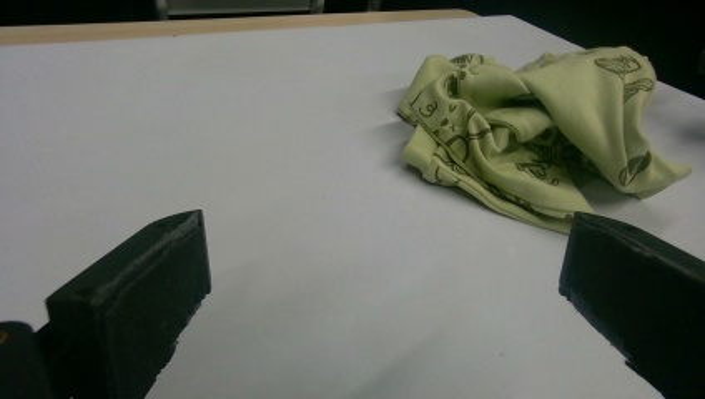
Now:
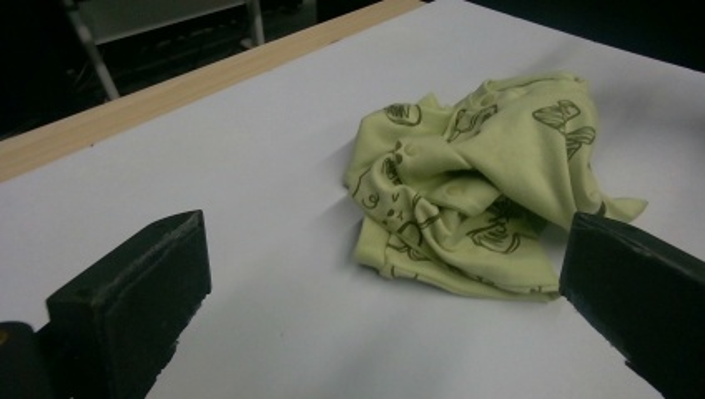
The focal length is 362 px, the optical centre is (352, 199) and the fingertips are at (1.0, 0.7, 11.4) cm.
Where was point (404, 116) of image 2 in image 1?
[466, 62]
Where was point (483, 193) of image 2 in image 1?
[536, 118]
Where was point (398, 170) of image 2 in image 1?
[459, 86]
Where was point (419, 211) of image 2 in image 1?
[472, 124]
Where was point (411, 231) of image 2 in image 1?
[459, 145]
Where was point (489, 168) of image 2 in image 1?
[547, 95]
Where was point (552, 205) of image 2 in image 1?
[601, 140]
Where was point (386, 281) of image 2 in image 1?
[428, 185]
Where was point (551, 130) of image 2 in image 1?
[611, 74]
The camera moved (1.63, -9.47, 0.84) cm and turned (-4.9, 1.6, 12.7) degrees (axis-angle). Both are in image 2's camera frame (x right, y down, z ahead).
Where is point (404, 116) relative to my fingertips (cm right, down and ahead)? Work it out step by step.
Same point in image 1: (466, 62)
Lens distortion: small
Without the rotation = (466, 62) rotated by (4.9, -1.6, -12.7) degrees = (422, 5)
Parallax in y = 5 - 116 = -111 px
Pixels from centre = 5 - 199 = -194 px
Depth = (focal length * move down - pixels from centre * move ahead) / parallax = (362 * (-9.47) - (-194) * 0.84) / (-111) = (-3428.14 - (-162.96)) / (-111) = -3265.18 / (-111) = 29.4 cm
Right of the camera = (x - centre x) * depth / focal length = (404 - 352) * 29.4 / 362 = 4.2 cm
Down from the camera = (y - centre y) * depth / focal length = (116 - 199) * 29.4 / 362 = -6.7 cm
From the fingertips = (right, down, depth) - fingertips = (4.2, -6.7, 29.4) - (1.0, 0.7, 11.4) = (3.2, -7.4, 18.0) cm
Between the fingers? no
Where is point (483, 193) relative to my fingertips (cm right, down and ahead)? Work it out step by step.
Same point in image 1: (536, 118)
Lens distortion: small
Without the rotation = (536, 118) rotated by (4.9, -1.6, -12.7) degrees = (502, 48)
Parallax in y = 48 - 193 = -145 px
Pixels from centre = 48 - 199 = -151 px
Depth = (focal length * move down - pixels from centre * move ahead) / parallax = (362 * (-9.47) - (-151) * 0.84) / (-145) = (-3428.14 - (-126.84)) / (-145) = -3301.3 / (-145) = 22.8 cm
Right of the camera = (x - centre x) * depth / focal length = (483 - 352) * 22.8 / 362 = 8.3 cm
Down from the camera = (y - centre y) * depth / focal length = (193 - 199) * 22.8 / 362 = -0.4 cm
From the fingertips = (right, down, depth) - fingertips = (8.3, -0.4, 22.8) - (1.0, 0.7, 11.4) = (7.3, -1.1, 11.4) cm
Between the fingers? no
